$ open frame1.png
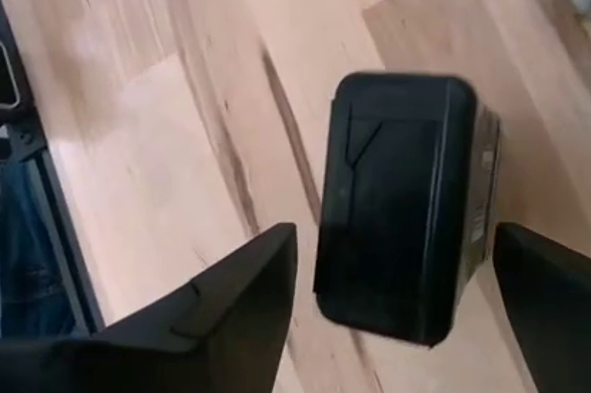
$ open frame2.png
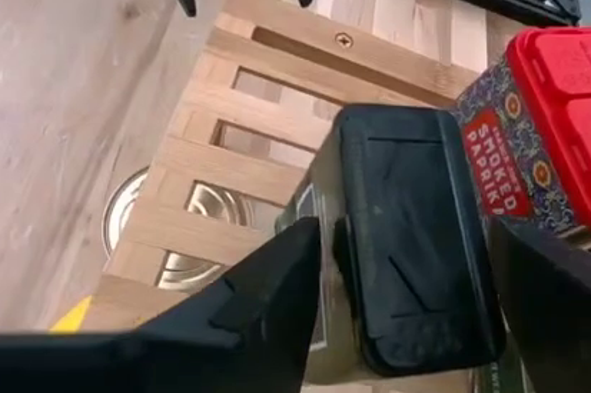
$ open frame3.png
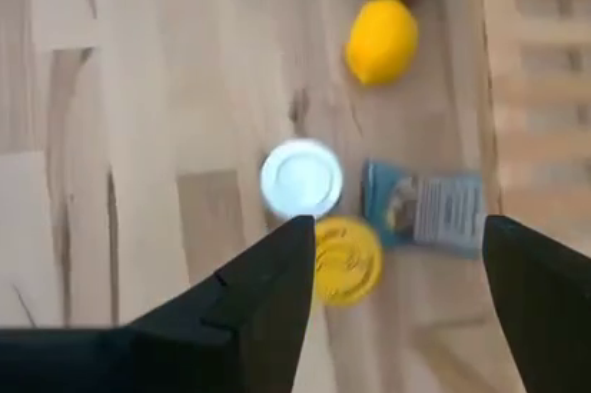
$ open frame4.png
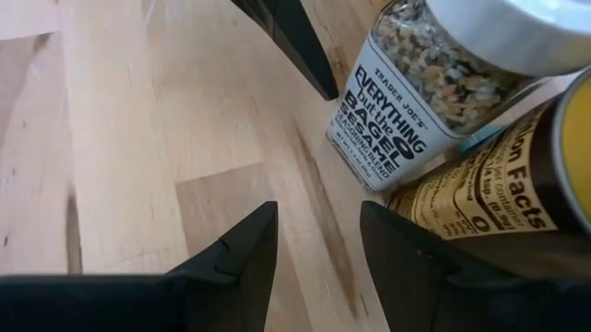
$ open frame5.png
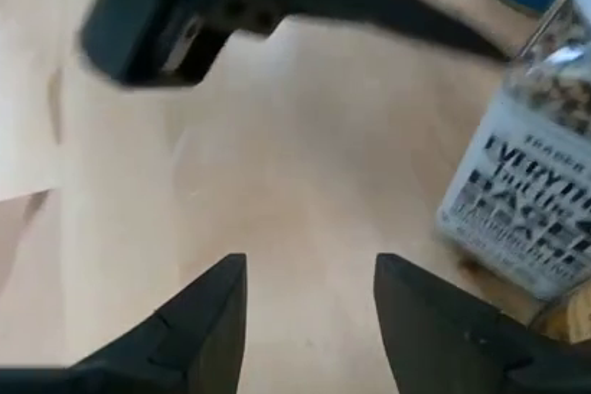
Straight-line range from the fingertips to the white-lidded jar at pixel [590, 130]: 0.064 m.
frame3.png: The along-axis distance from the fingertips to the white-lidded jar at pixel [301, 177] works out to 0.136 m.
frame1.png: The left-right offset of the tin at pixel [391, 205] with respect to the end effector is 0.004 m left.
